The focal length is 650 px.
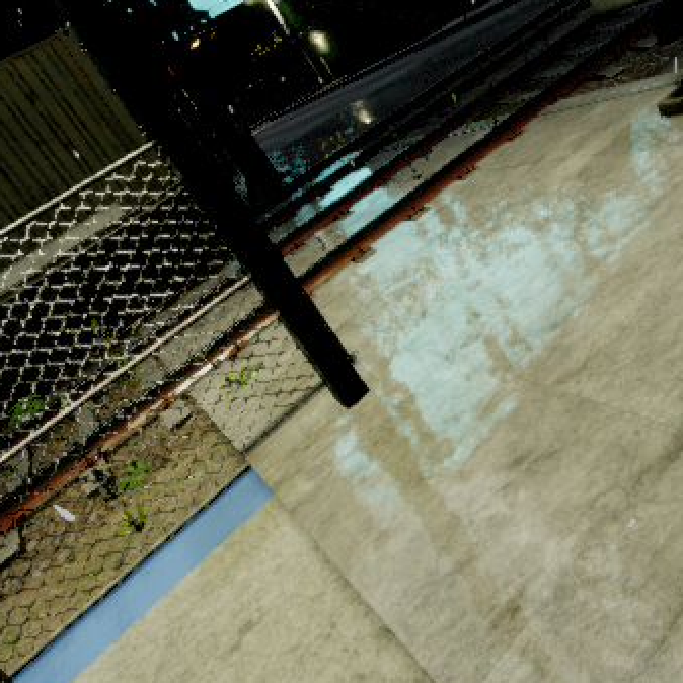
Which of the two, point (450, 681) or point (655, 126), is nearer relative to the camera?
point (450, 681)

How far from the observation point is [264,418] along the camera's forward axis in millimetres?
4873

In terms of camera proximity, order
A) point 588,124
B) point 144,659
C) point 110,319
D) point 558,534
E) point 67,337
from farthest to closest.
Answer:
point 110,319
point 67,337
point 588,124
point 144,659
point 558,534

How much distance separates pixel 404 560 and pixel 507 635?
64 cm

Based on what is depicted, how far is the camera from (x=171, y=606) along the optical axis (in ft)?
12.7

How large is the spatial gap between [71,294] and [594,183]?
7686 millimetres

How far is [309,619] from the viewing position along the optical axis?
3147mm

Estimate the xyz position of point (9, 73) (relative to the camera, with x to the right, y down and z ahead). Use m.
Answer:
(-4.58, -3.74, 8.98)

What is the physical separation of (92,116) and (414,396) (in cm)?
779

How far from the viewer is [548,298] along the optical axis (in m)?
3.85

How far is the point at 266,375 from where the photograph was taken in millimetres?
5529

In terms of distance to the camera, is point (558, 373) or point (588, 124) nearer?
point (558, 373)

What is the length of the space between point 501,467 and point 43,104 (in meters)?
8.87

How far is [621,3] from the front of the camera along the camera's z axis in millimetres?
4292

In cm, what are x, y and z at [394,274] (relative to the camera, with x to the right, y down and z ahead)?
(48, -61, 574)

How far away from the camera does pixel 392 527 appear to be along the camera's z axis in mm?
3109

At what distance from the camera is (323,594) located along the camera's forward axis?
10.5 ft

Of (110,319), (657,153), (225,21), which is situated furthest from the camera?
(225,21)

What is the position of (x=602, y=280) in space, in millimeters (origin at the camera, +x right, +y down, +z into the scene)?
(1530, -356, 3647)

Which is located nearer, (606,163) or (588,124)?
(606,163)

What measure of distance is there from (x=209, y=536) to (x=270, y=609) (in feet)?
3.23

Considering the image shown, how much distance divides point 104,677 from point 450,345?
2.47m

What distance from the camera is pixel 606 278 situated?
3639mm
